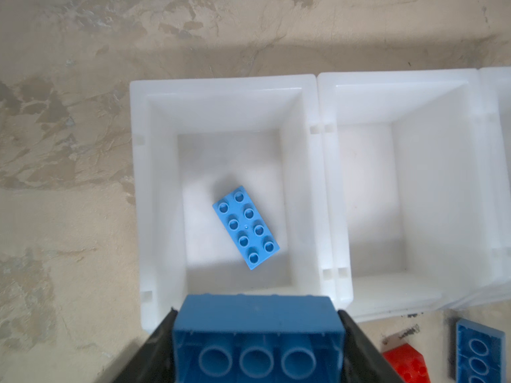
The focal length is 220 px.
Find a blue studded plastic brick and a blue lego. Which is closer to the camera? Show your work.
Blue studded plastic brick: pixel (255, 346), depth ≈ 7.8 cm
Blue lego: pixel (481, 378), depth ≈ 21.0 cm
Comparison: 7.8 < 21.0
Answer: blue studded plastic brick
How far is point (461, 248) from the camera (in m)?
0.172
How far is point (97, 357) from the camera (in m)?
0.200
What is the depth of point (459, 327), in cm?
22.4
